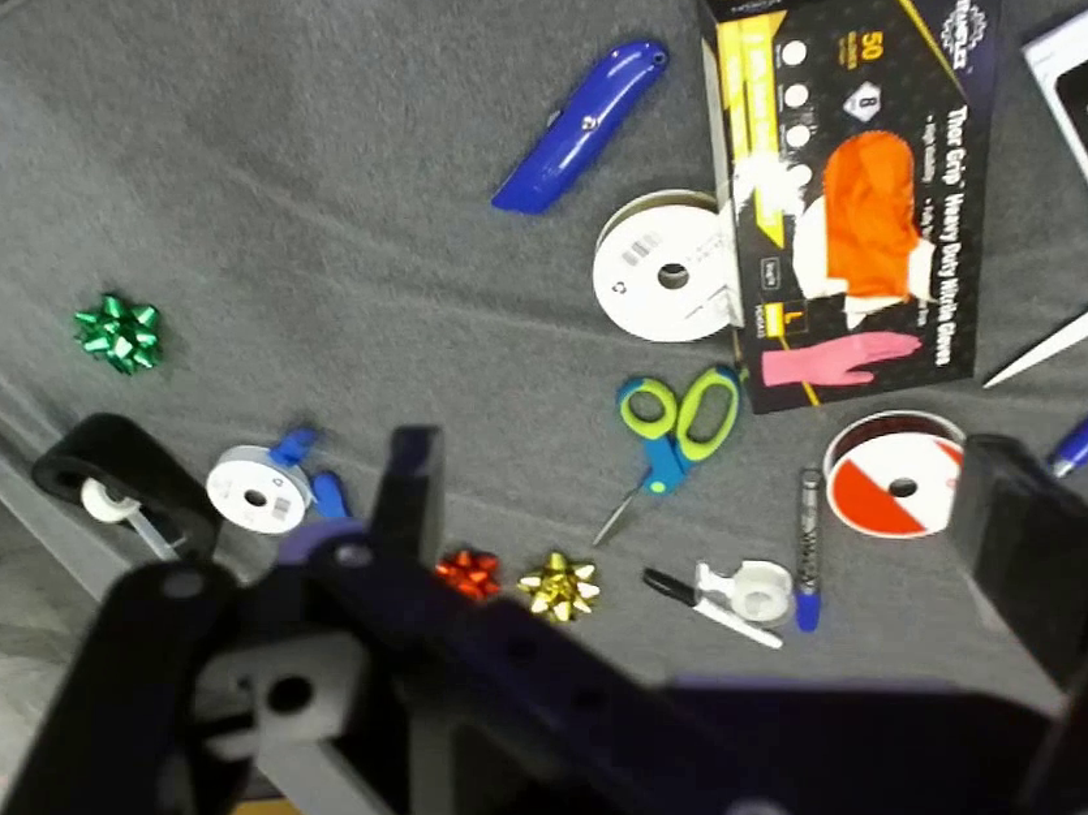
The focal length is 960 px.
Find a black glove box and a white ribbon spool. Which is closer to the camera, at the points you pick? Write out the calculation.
Black glove box: at (861, 179), depth ≈ 49.3 cm
White ribbon spool: at (659, 271), depth ≈ 61.1 cm
Depths: 49.3 < 61.1
Closer to the camera: black glove box
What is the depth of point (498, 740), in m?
0.085
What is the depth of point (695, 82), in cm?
54.7
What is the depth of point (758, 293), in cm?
53.5
